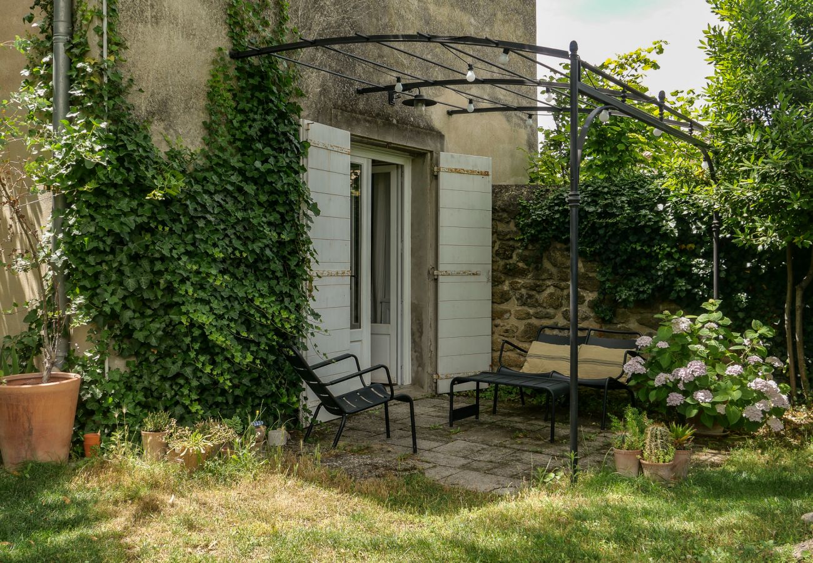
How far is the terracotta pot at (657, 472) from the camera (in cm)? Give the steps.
Endpoints: (642, 470), (673, 472)
Physical size ≈ 18.0 cm
Apparent size = sqrt((673 - 642)^2 + (472 - 470)^2) = 31 px
Focal length ≈ 690 px
Distance = focal length * physical size / apparent size = 690 * 18.0 / 31 = 400.6 cm
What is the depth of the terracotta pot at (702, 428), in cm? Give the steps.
Endpoints: (686, 418), (725, 434)
Physical size ≈ 31.6 cm
Apparent size = sqrt((725 - 686)^2 + (434 - 418)^2) = 42 px
Distance = focal length * physical size / apparent size = 690 * 31.6 / 42 = 519.1 cm
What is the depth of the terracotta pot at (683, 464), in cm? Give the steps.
Endpoints: (683, 449), (678, 480)
Physical size ≈ 18.3 cm
Apparent size = sqrt((683 - 678)^2 + (480 - 449)^2) = 31 px
Distance = focal length * physical size / apparent size = 690 * 18.3 / 31 = 407.3 cm
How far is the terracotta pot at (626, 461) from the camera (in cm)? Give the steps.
Endpoints: (626, 449), (626, 477)
Physical size ≈ 15.8 cm
Apparent size = 477 - 449 = 28 px
Distance = focal length * physical size / apparent size = 690 * 15.8 / 28 = 389.4 cm
